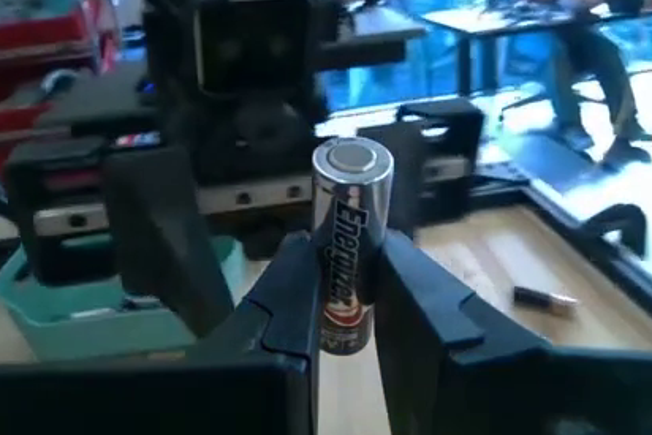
<question>If you crop this photo from the top edge downward, is the silvery battery at (352,160) the last of the two to be cut away, compared with the copper-tipped battery at (551,302)?</question>
<answer>no</answer>
<question>In the camera image, the copper-tipped battery at (551,302) is absent from which side of the silvery battery at (352,160): left or right?</question>
<answer>left</answer>
<question>To crop the copper-tipped battery at (551,302) out of the photo while keeping the silvery battery at (352,160), which edge should you trim from: top or bottom?</question>
<answer>bottom</answer>
<question>Suppose someone insists the copper-tipped battery at (551,302) is not closer to the camera than the silvery battery at (352,160). Are they right or wrong?</question>
<answer>right</answer>
<question>Subtracting the camera distance of the copper-tipped battery at (551,302) from that of the silvery battery at (352,160), is the result negative or positive?</question>
<answer>negative</answer>
<question>Which direction word would guide someone correctly about where the silvery battery at (352,160) is relative to the copper-tipped battery at (551,302), right or left?</question>
<answer>left</answer>
